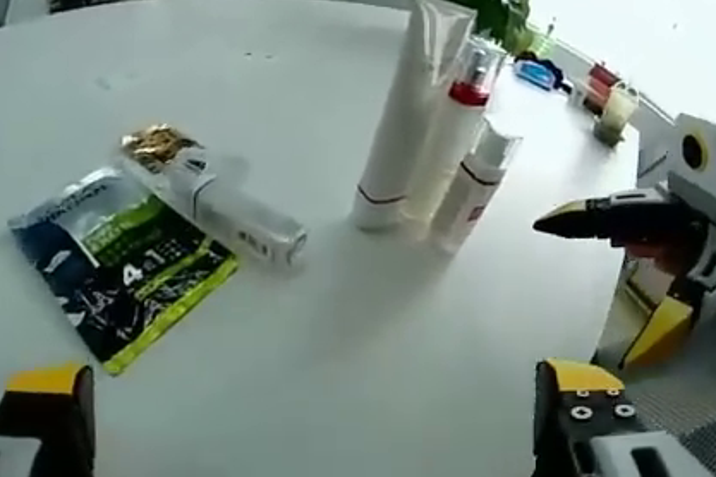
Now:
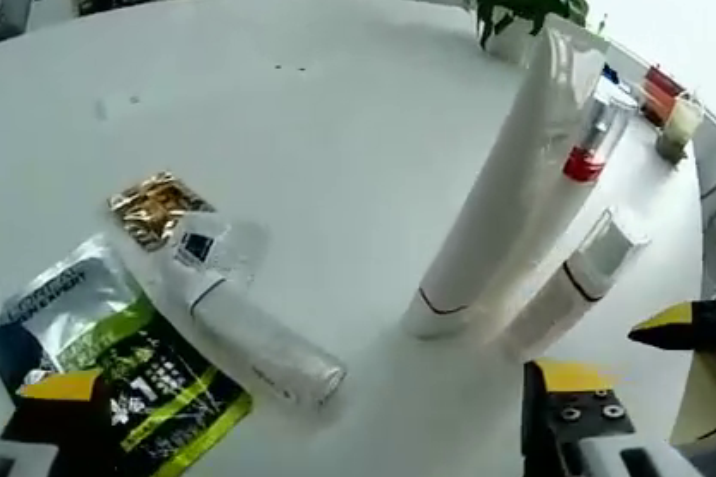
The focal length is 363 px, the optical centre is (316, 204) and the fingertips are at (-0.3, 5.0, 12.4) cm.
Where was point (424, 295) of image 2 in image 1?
[362, 191]
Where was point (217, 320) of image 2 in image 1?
[213, 201]
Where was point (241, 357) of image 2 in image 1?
[230, 226]
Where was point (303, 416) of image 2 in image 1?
[277, 270]
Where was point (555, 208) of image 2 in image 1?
[449, 124]
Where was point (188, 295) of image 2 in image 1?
[191, 188]
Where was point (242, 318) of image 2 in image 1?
[231, 199]
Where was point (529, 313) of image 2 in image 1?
[443, 208]
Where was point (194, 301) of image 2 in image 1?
[197, 190]
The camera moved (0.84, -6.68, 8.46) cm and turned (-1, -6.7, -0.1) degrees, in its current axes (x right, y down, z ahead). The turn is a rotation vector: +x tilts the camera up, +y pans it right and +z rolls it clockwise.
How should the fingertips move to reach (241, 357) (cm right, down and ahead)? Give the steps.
Same point in image 1: (230, 226)
Lens distortion: too large to triangulate
Depth by eye ~ 16.7 cm
Right of the camera ~ -3.8 cm
Down from the camera ~ 7.6 cm
Offset = (right, down, depth) - fingertips = (-3.8, 7.6, 16.7) - (-0.3, 5.0, 12.4) = (-3.5, 2.6, 4.3) cm
Is that point where the fingertips would close? no
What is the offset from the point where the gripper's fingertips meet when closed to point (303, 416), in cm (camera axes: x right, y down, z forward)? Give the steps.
Same point in image 1: (277, 270)
Lens distortion: too large to triangulate
Depth by eye ~ 16.7 cm
Right of the camera ~ -0.7 cm
Down from the camera ~ 11.1 cm
Offset = (right, down, depth) - fingertips = (-0.7, 11.1, 16.7) - (-0.3, 5.0, 12.4) = (-0.4, 6.1, 4.3) cm
Is that point where the fingertips would close? no
